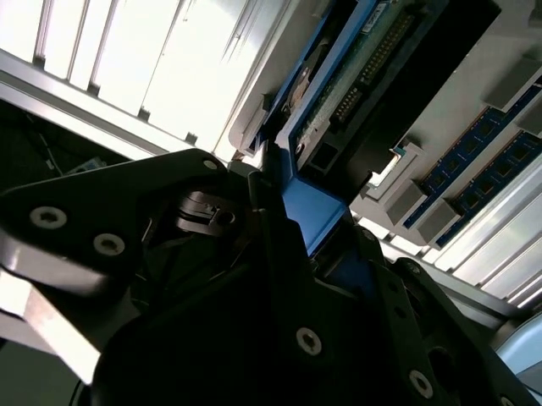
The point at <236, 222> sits 11 cm from the camera.
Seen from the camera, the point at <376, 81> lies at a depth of 10 cm.
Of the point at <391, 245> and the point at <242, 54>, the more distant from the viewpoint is the point at <391, 245>.
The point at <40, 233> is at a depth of 6 cm.
